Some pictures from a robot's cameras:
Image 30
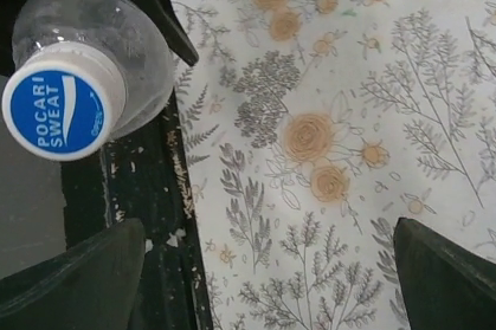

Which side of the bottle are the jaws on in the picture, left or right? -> Right
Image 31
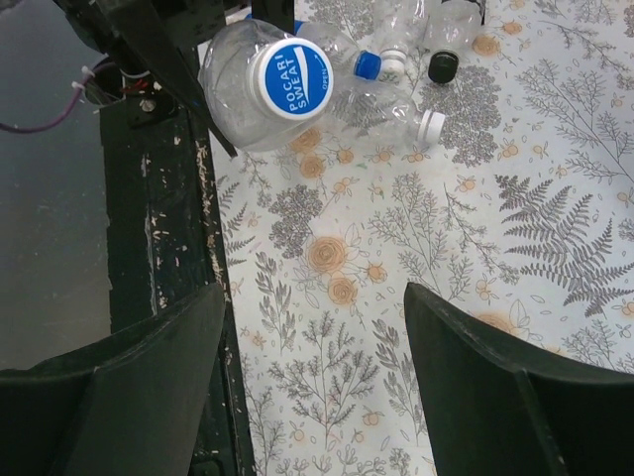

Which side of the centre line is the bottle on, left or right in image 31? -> Right
